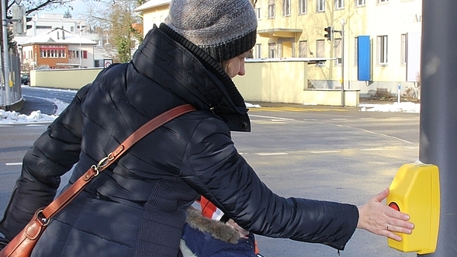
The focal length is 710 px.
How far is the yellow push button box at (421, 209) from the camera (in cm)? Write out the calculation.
Edge pixels: (417, 161), (416, 253)
True span ~ 27.6 cm
Span in the image = sqrt((417 - 416)**2 + (253 - 161)**2) = 92 px
Depth = focal length * true span / span in the image = 710 * 27.6 / 92 = 213.0 cm
